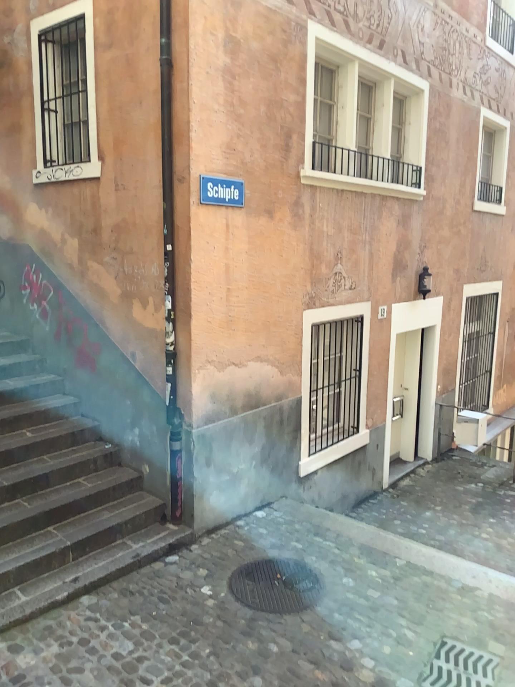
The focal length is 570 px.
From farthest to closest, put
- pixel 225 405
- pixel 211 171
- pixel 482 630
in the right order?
pixel 225 405 → pixel 211 171 → pixel 482 630

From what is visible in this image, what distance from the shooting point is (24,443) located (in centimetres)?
494

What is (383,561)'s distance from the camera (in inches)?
178

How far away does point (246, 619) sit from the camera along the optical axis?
3752 mm

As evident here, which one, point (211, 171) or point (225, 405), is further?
point (225, 405)

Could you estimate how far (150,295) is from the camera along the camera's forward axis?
15.5 ft

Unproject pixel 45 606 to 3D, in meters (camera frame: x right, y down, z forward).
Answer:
(-1.41, 1.76, 3.78)

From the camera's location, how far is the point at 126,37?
455cm

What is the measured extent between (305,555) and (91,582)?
5.42 ft

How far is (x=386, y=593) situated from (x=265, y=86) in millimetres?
4095

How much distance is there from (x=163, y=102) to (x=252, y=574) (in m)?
3.59

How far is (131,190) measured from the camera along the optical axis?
4676 millimetres

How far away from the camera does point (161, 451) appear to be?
4.94 meters

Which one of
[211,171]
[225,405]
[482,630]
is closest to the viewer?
[482,630]

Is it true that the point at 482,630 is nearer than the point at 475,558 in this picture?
Yes

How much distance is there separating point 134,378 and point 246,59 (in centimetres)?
280

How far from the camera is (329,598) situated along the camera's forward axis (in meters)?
4.01

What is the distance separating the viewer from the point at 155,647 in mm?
3467

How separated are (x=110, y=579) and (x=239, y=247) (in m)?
2.76

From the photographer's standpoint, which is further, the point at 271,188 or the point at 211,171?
the point at 271,188

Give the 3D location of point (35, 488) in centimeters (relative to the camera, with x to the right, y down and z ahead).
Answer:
(-179, 117, 456)

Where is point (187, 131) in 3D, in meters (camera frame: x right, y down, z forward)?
(-0.53, -1.57, 4.27)

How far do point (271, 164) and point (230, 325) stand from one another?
1445 millimetres
